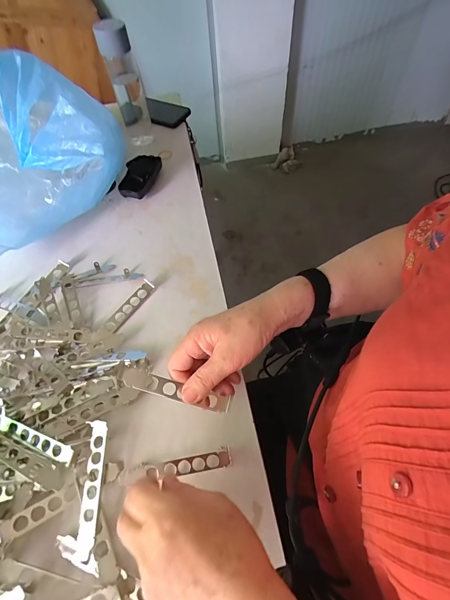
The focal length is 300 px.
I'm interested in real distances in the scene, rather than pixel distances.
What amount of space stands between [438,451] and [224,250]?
4.057 feet

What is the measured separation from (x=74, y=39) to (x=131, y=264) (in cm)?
113.4

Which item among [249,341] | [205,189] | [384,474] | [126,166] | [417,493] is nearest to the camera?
[417,493]

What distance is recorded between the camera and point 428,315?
199 millimetres

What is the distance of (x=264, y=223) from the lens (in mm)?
1472

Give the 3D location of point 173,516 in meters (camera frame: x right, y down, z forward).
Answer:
(-0.036, 0.153, 0.214)

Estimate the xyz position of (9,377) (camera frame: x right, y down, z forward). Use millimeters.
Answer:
(-273, 99, 384)

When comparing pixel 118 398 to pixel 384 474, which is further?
pixel 118 398

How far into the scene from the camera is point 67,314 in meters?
0.429

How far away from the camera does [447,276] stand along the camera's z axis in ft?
0.663

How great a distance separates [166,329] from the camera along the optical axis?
1.361ft

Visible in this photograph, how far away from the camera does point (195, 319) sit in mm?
423

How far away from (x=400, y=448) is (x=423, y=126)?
1.836m

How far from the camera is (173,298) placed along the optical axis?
442 mm

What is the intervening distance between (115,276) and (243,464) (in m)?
0.320

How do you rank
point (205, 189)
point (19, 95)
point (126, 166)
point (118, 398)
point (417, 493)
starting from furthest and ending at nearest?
point (205, 189) → point (126, 166) → point (19, 95) → point (118, 398) → point (417, 493)

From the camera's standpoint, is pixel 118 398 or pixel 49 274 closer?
pixel 118 398

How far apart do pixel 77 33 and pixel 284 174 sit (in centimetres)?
102.6

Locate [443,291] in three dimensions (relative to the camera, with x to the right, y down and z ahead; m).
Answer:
(0.143, -0.006, 0.199)

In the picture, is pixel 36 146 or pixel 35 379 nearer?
pixel 35 379

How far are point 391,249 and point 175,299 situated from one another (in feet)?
0.937

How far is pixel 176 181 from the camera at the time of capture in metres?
0.572

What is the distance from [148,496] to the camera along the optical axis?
0.764ft
